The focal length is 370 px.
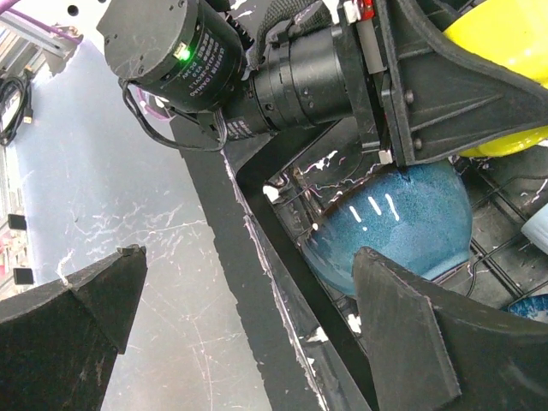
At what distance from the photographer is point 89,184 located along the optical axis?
588 millimetres

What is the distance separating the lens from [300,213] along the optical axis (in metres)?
0.388

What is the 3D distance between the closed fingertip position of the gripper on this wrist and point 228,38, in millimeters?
116

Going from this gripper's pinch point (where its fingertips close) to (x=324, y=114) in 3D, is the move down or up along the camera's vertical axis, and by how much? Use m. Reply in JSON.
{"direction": "up", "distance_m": 0.074}

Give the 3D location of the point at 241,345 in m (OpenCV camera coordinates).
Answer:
(-0.036, 0.150, 0.396)

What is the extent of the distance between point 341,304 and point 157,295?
24.6 centimetres

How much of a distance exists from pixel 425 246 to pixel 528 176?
0.460 feet

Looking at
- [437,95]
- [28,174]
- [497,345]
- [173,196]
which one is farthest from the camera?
[28,174]

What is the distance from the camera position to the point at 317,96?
21.4cm

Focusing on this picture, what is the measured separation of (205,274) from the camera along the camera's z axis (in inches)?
17.14

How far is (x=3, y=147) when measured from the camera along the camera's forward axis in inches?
30.35

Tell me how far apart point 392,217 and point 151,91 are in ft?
0.491

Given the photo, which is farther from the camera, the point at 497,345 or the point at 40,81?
the point at 40,81

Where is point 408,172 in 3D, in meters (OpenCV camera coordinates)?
(0.080, -0.020, 0.222)

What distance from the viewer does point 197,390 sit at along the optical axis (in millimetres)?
415

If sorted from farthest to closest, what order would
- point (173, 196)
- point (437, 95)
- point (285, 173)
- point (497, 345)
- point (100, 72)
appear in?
point (100, 72) → point (173, 196) → point (285, 173) → point (437, 95) → point (497, 345)

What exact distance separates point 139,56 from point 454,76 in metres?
0.157

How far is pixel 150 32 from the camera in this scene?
173mm

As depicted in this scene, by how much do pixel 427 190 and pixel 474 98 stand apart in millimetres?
56

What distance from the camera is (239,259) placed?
0.415 m

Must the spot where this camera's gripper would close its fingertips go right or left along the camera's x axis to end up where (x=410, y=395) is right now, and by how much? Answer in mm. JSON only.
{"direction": "right", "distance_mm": 45}

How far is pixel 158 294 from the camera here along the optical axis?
0.469m

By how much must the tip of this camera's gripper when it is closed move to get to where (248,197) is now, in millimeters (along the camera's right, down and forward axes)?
(-15, -27, 230)

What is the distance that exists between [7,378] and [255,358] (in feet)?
1.125

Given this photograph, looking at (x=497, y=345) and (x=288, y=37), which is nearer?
(x=497, y=345)

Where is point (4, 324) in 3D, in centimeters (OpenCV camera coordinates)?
(-5.1, 2.3, 6.8)

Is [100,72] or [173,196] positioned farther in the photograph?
[100,72]
